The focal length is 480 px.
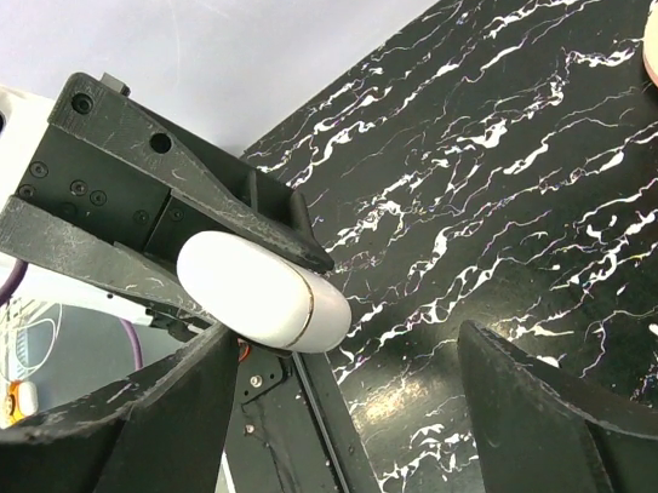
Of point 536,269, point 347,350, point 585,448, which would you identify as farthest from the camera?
point 347,350

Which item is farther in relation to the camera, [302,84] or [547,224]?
[302,84]

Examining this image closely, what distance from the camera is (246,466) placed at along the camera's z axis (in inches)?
20.88

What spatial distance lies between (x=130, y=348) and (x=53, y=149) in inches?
22.26

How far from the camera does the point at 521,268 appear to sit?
464 millimetres

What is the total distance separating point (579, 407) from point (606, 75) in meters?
0.533

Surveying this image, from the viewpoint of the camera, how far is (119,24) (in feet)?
1.934

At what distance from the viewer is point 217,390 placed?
0.123 metres

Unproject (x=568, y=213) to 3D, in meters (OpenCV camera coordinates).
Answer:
(0.239, -0.033, 0.460)

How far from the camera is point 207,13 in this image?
61.1cm

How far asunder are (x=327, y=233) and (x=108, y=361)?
0.389m

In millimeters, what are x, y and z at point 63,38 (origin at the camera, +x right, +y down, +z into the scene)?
(-312, -245, 581)

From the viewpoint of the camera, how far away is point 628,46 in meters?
0.494

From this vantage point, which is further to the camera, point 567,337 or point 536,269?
point 536,269

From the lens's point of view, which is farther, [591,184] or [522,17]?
[522,17]

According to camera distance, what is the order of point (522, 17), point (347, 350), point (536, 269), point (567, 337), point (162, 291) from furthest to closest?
point (522, 17), point (347, 350), point (536, 269), point (567, 337), point (162, 291)

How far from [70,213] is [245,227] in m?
0.085

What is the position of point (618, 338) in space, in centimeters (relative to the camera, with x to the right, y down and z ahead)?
(25.5, 8.1, 39.9)

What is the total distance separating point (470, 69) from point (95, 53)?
0.465 m

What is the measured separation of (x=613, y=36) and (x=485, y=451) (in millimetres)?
552

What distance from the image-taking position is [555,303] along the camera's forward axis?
0.436 metres

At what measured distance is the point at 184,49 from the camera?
2.090 ft

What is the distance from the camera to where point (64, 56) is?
597 mm
